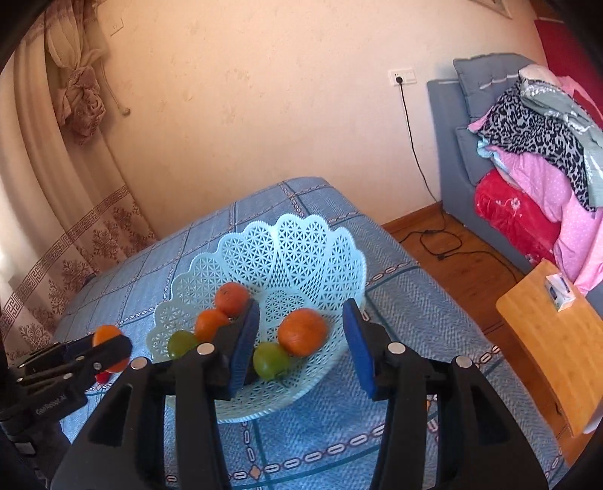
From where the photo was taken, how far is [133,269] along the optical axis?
44.9 centimetres

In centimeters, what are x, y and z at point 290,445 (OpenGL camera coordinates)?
(-0.6, -13.7, -11.7)

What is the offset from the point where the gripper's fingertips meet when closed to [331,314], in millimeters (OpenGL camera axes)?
(25, -19, -58)

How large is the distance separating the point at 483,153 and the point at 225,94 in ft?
4.27

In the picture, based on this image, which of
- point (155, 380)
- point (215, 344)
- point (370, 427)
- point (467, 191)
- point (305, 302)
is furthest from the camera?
point (467, 191)

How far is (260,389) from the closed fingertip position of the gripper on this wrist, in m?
0.08

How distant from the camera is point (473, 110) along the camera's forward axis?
83.9 cm

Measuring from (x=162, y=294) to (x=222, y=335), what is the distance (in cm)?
30.7

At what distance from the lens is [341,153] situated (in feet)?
3.59

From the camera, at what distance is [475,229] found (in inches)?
43.02

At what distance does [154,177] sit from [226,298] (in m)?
1.06

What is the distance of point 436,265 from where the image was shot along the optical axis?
42.49 inches

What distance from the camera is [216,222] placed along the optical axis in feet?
1.57

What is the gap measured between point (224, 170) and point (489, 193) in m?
1.35

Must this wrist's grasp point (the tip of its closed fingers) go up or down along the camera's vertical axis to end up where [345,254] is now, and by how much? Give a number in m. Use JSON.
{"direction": "up", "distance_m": 0.031}

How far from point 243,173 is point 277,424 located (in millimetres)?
1072

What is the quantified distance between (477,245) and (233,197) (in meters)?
1.38

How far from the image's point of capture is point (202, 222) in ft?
1.71

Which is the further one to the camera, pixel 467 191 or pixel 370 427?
pixel 467 191

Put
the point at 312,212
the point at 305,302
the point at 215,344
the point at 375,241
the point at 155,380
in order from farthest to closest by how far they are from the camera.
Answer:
the point at 312,212 → the point at 375,241 → the point at 305,302 → the point at 215,344 → the point at 155,380

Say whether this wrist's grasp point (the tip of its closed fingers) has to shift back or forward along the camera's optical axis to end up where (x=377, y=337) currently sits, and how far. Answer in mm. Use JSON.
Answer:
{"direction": "back", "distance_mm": 44}

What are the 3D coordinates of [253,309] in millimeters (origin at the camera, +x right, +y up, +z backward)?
(-23, -31, -112)

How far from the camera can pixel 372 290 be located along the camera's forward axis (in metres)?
0.21

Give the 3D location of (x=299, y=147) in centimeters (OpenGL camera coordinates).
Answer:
(0.2, 48.0, -104.5)

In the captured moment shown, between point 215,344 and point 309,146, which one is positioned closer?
point 215,344

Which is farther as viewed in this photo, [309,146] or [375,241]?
[309,146]

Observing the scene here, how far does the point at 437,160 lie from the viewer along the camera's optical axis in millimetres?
1202
